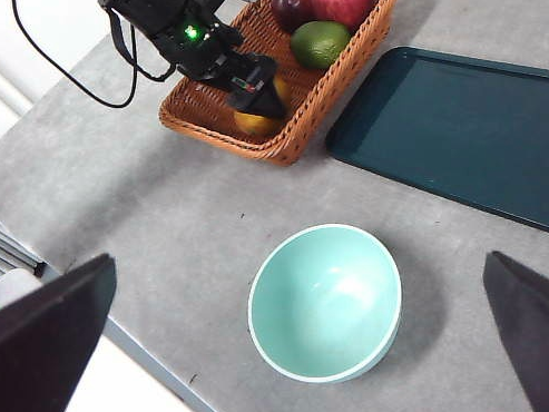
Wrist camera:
Is there more horizontal room between the plate located at (480, 133) and the right edge of the photo than between it and the left edge?
1. no
2. yes
1

Of right or left, which half of the picture lacks the part of the plate located at (480, 133)?
1. right
2. left
2

